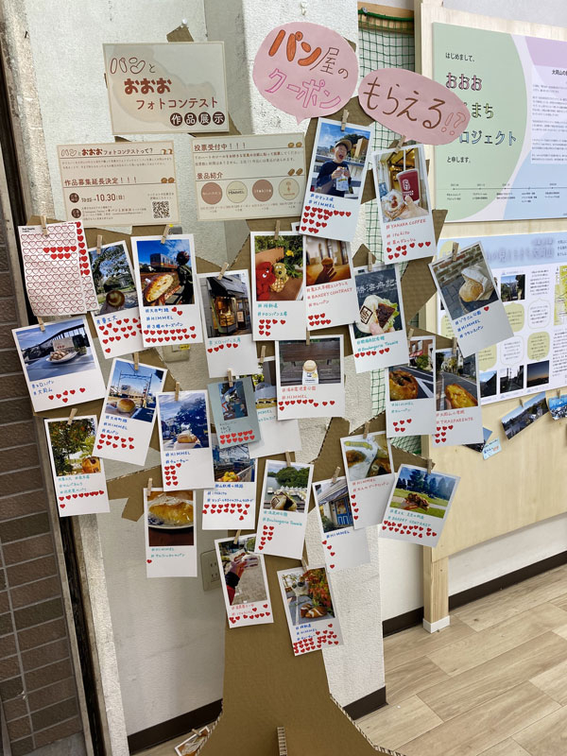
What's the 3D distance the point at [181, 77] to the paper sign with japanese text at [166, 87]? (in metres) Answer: Estimated: 0.04 meters.
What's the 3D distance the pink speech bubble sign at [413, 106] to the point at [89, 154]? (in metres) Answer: Estimated: 0.72 meters.
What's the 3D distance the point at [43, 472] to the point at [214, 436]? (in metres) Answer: Estimated: 0.39 meters.
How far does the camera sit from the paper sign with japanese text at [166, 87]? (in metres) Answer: 1.64 meters or so.
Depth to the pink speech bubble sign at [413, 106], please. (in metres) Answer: The pink speech bubble sign at [413, 106] sits about 1.76 meters away.
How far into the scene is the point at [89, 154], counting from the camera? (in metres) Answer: Close to 1.64 meters.
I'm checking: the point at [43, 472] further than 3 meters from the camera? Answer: nope
